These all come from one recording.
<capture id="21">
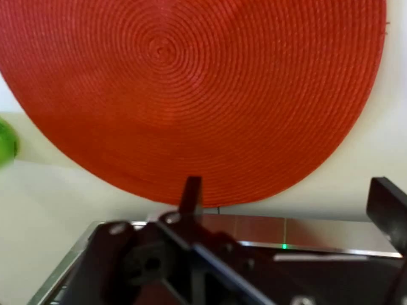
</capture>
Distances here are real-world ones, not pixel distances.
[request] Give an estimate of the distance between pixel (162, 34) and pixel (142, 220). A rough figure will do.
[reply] approx. 9 inches
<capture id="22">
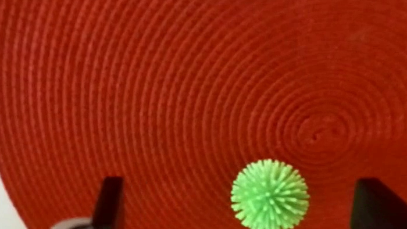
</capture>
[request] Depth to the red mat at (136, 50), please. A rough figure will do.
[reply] approx. 9 inches
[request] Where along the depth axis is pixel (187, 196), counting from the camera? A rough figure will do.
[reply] approx. 10 inches
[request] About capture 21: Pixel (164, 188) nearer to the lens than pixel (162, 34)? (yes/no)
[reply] no
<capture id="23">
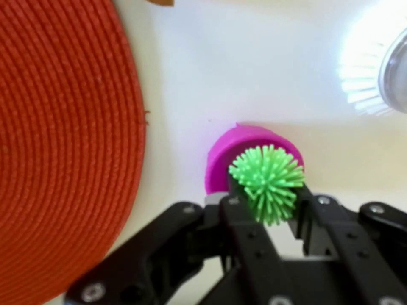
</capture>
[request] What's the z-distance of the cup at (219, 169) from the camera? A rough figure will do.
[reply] approx. 7 inches
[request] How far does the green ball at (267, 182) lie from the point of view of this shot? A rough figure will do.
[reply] approx. 5 inches
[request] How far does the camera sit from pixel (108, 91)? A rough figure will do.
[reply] approx. 7 inches
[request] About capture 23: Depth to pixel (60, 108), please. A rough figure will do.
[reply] approx. 7 inches
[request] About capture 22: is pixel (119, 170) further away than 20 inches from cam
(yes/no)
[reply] no
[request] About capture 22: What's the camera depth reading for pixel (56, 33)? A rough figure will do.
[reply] approx. 9 inches
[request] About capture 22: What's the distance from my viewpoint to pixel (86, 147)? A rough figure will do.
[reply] approx. 9 inches
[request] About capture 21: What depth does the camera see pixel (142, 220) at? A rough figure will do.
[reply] approx. 16 inches
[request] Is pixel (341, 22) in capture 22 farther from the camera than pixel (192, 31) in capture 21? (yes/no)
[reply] no
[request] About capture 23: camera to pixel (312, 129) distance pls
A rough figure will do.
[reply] approx. 8 inches
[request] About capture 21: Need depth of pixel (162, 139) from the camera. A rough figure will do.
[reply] approx. 13 inches
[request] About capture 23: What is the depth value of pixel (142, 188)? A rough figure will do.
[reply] approx. 9 inches
